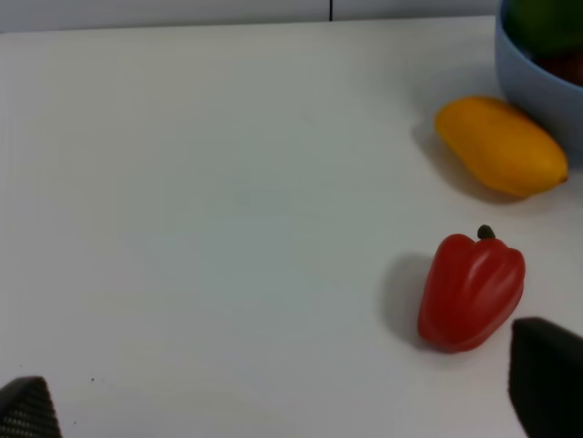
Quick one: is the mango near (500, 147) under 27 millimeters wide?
no
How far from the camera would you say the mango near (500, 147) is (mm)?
about 397 millimeters
